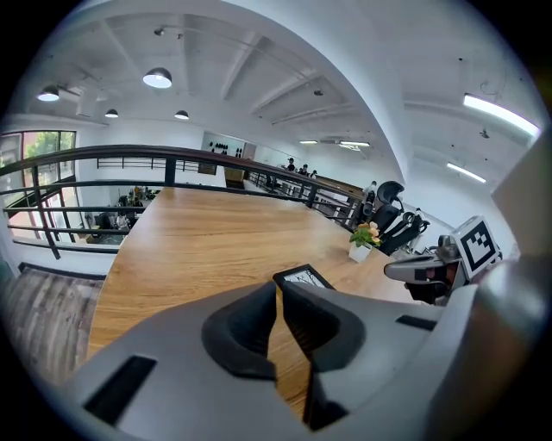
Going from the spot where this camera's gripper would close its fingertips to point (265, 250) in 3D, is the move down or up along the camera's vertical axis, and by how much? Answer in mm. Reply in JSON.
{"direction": "down", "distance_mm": 34}

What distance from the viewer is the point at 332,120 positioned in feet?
11.702

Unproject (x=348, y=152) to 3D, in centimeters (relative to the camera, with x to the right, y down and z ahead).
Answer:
(302.9, -282.0, 471.4)

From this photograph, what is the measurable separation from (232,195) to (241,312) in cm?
75.6

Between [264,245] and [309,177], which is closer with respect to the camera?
[264,245]

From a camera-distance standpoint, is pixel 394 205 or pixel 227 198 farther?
pixel 394 205

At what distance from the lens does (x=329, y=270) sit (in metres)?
0.338

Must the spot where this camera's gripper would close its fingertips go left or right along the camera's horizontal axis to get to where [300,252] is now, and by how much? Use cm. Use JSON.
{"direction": "right", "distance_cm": 6.8}

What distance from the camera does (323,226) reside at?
2.308 ft

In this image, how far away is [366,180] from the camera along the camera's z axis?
4358 mm

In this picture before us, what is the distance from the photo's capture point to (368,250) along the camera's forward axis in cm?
39.3

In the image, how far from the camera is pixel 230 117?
14.230ft

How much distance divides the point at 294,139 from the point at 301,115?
1677 mm

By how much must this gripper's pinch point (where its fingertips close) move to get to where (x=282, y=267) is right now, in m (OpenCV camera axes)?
(0.008, 0.066, 0.196)

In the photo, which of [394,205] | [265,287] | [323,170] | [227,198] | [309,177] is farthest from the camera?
[323,170]

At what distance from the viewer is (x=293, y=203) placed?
39.84 inches

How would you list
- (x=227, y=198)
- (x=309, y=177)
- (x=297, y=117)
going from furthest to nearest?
1. (x=297, y=117)
2. (x=309, y=177)
3. (x=227, y=198)

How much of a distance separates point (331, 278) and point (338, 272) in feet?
0.155

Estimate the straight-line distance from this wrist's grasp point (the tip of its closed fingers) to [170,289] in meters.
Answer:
0.200

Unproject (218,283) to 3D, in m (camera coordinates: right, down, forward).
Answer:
(-0.105, 0.119, 0.213)

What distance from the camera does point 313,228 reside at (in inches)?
24.24

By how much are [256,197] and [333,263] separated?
0.630m

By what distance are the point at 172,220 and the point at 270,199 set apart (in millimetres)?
658

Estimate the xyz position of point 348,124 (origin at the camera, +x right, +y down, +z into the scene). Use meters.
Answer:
(2.405, -3.125, 3.402)

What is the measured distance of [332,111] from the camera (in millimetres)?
3135

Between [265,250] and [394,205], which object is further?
[394,205]

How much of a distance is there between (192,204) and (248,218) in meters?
0.241
